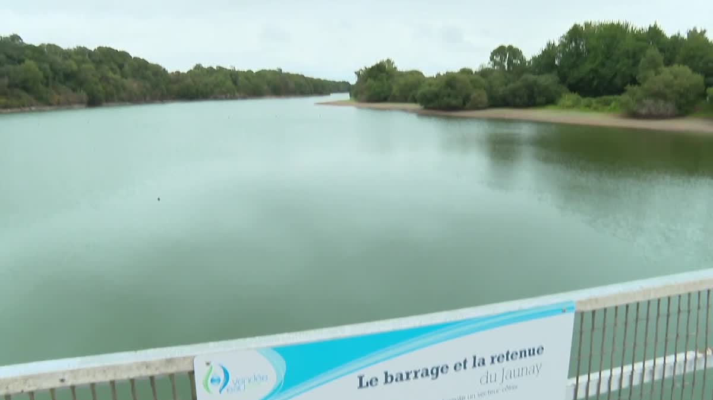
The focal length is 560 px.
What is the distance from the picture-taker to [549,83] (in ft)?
136

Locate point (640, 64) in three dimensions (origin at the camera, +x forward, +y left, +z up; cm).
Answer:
(3606, -1841, 879)

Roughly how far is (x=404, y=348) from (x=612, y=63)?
45227 millimetres

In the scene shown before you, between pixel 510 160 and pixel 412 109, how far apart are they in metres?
33.4

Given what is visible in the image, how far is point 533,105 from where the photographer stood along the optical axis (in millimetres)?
42969

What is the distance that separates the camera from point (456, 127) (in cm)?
3341

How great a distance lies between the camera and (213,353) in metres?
1.52

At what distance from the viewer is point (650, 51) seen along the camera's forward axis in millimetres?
36125

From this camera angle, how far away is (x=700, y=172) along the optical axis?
1639 centimetres

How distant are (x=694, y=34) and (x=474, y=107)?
1559cm

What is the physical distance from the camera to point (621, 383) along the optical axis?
2119 millimetres

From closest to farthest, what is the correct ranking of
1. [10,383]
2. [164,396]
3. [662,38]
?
[10,383] → [164,396] → [662,38]

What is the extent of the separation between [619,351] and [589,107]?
3686cm

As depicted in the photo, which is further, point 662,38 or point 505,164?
point 662,38

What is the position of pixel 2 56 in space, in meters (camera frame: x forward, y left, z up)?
(60.44, 38.39, 15.57)

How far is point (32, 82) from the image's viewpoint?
198 ft

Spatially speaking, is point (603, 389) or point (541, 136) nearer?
point (603, 389)

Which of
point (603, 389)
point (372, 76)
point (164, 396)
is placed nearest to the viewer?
point (603, 389)

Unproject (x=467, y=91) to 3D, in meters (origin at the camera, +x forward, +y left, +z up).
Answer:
(45.00, -9.00, 8.76)

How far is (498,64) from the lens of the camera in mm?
54812

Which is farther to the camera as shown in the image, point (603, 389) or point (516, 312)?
point (603, 389)

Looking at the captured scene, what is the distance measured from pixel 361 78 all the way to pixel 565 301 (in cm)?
7278

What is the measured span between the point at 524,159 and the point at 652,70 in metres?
19.9
